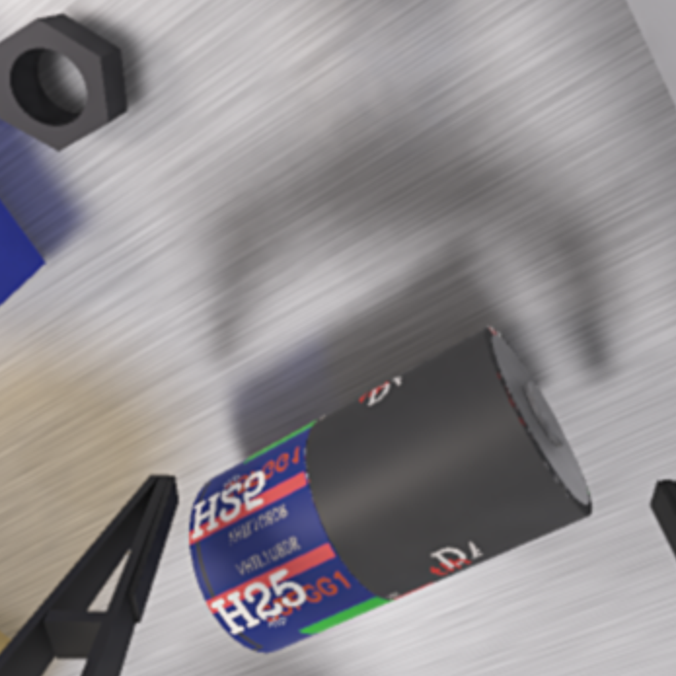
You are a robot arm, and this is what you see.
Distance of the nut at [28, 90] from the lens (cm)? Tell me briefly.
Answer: Maybe 9.6 cm.
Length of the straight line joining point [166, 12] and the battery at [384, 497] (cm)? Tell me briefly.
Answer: Roughly 7.8 cm.
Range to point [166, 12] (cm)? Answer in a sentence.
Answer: The depth is 9.2 cm.
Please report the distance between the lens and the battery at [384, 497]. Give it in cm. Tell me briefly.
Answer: Approximately 9.9 cm.
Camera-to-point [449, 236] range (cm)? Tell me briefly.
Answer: Around 10.8 cm.
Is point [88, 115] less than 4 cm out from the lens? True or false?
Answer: false
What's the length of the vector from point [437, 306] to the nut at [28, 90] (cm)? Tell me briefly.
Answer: roughly 7.4 cm
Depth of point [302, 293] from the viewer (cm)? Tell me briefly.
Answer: Looks like 11.6 cm.
